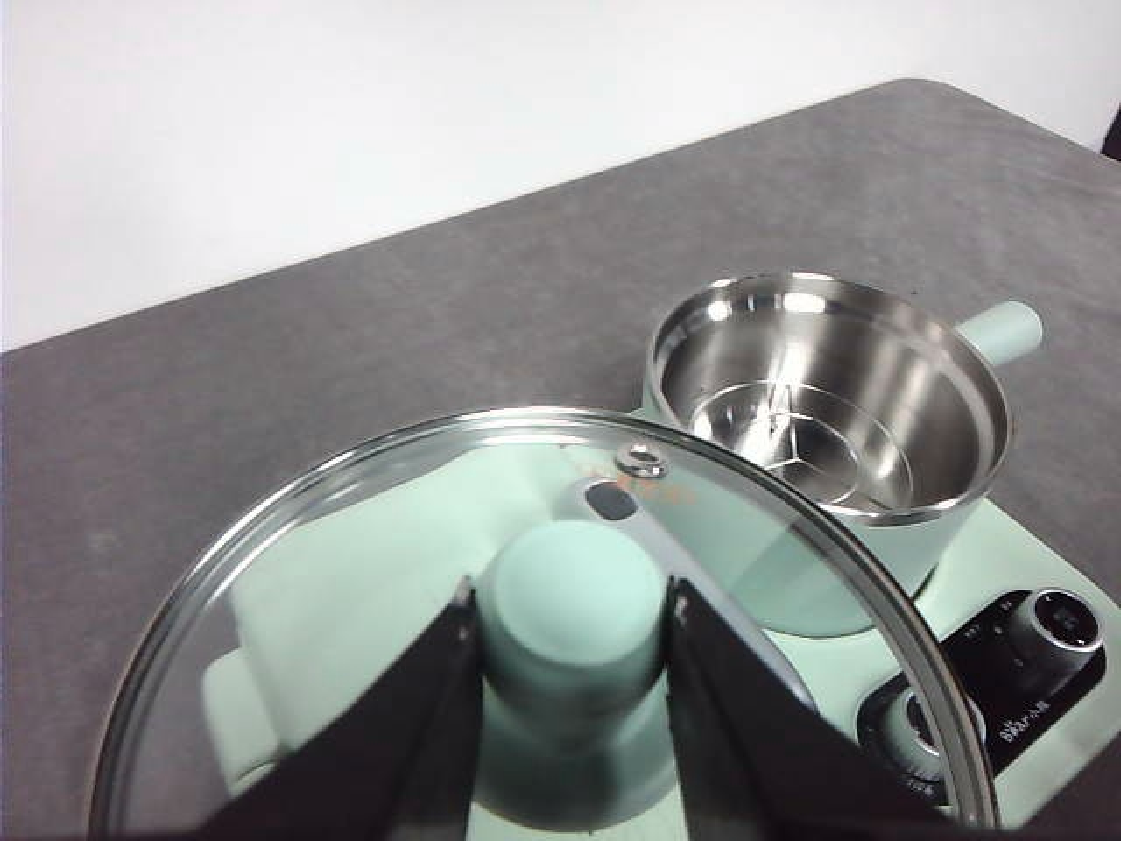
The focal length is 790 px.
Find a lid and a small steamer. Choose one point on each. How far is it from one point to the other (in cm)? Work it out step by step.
Lid: pixel (528, 614), depth: about 11.1 cm
Small steamer: pixel (824, 412), depth: about 40.7 cm
Gap in the image plane: about 13.8 cm
Depth gap = 40.7 - 11.1 = 29.6 cm
Total distance = sqrt(gap in the image plane^2 + depth gap^2) = sqrt(13.8^2 + 29.6^2) = 32.7 cm
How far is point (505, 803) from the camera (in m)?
0.118
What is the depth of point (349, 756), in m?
0.077
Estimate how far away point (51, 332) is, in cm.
56.1
